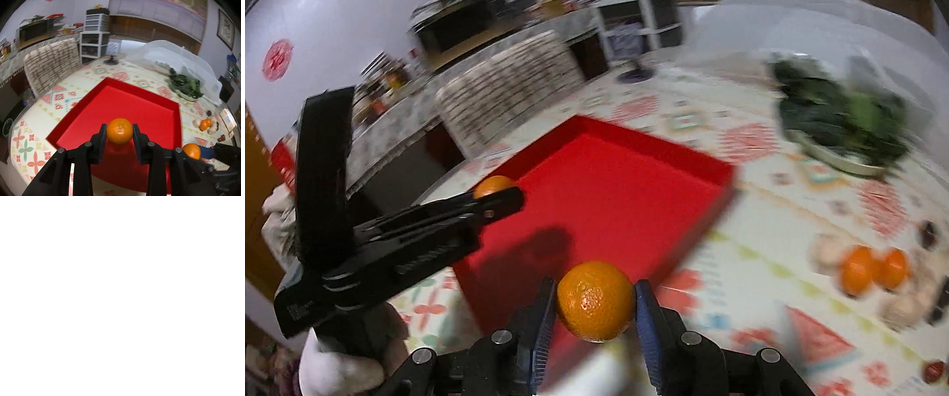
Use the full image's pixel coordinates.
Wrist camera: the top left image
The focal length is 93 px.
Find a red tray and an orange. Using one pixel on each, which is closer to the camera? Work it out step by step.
Red tray: at (150, 96), depth ≈ 25.3 cm
Orange: at (120, 131), depth ≈ 10.1 cm
Depths: 10.1 < 25.3
Closer to the camera: orange
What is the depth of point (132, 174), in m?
0.12
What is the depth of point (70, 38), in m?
0.45
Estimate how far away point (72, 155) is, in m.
0.06
